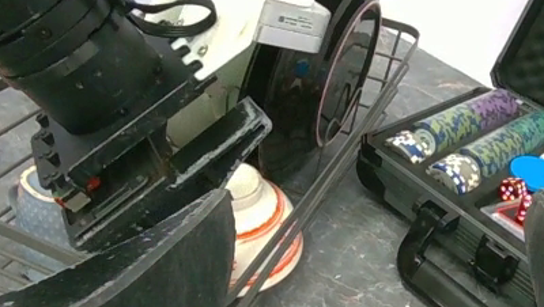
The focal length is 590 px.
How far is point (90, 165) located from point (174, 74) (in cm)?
5.4

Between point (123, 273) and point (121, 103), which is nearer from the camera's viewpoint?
point (123, 273)

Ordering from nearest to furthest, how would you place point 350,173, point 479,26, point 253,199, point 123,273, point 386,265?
point 123,273 → point 253,199 → point 386,265 → point 350,173 → point 479,26

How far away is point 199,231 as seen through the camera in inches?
4.88

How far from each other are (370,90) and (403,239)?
0.28 metres

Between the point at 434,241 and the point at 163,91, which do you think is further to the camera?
the point at 434,241

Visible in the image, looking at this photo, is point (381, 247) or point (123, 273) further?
point (381, 247)

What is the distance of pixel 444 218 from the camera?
0.45 m

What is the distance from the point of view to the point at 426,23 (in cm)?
82.0

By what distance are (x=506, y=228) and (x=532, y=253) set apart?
33.9 centimetres

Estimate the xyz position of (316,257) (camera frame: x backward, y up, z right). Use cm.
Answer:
(-49.0, -8.6, 3.8)

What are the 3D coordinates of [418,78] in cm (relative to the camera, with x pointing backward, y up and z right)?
(-74.4, 9.8, 19.0)

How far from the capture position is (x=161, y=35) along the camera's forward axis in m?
0.30

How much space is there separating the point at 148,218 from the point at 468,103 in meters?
0.39

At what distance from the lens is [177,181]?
280 millimetres

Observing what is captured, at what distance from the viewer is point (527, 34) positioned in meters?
0.61

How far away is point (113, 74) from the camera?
0.27m

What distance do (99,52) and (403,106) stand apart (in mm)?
484

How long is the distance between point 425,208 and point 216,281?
14.01 inches

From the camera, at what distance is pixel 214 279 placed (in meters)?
0.13

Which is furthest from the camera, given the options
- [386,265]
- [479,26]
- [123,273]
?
[479,26]

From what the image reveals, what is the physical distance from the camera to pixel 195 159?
0.928 ft

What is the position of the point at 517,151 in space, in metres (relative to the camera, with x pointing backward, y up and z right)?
(-0.517, 0.001, 0.228)
